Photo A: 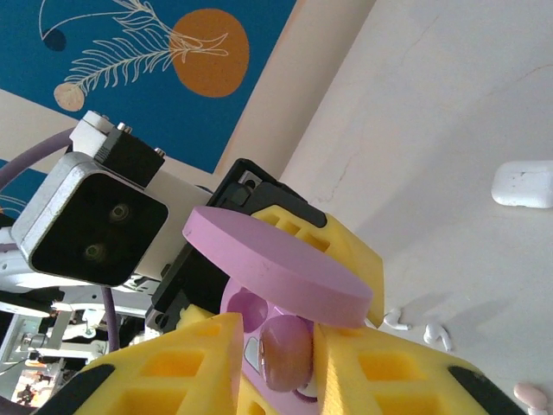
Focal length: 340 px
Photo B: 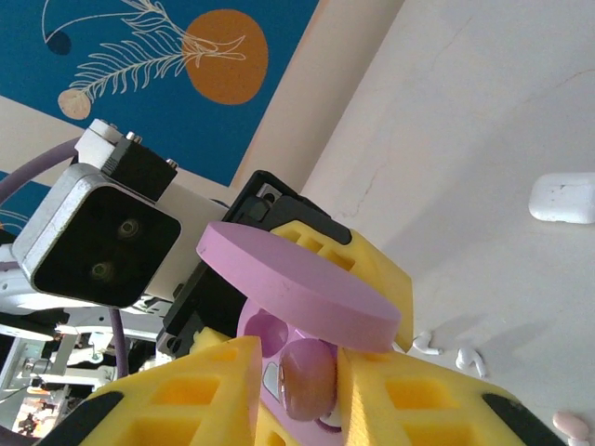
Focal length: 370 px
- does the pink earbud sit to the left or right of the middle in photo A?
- Right
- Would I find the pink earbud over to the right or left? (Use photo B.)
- Right
